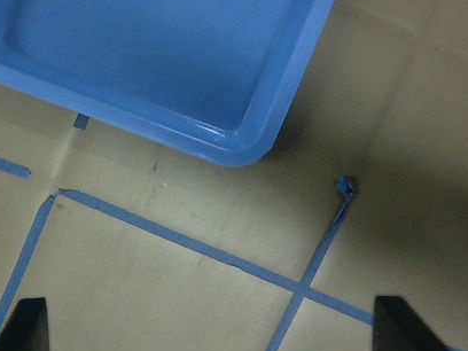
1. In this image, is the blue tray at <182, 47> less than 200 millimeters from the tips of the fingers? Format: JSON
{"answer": false}
